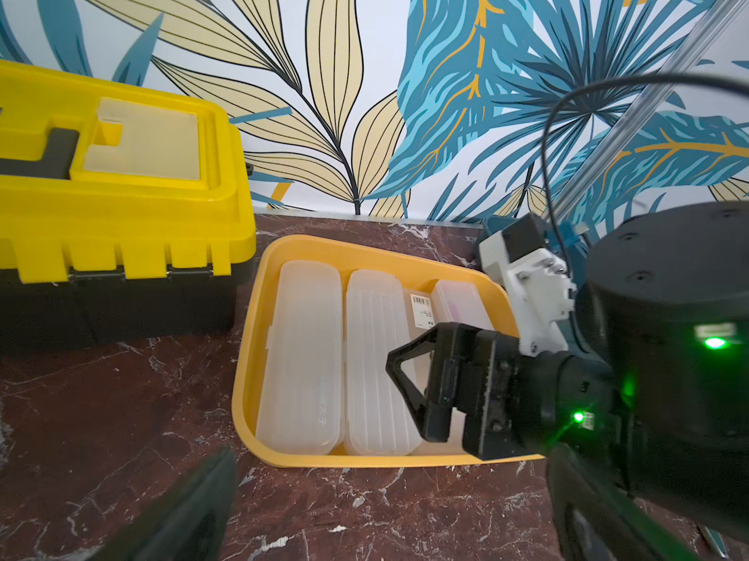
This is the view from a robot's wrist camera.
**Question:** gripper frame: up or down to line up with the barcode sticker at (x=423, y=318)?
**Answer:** down

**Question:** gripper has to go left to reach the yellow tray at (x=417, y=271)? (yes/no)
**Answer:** no

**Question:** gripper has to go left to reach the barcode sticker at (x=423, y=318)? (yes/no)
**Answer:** no

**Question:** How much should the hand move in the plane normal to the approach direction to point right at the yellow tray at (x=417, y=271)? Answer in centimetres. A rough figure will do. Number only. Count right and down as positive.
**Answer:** 4, 11

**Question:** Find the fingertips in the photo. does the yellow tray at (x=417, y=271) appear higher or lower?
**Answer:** higher

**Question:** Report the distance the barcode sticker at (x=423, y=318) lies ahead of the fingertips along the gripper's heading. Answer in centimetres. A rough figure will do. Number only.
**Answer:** 31

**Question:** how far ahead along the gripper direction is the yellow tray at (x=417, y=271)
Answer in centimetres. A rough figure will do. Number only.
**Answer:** 35

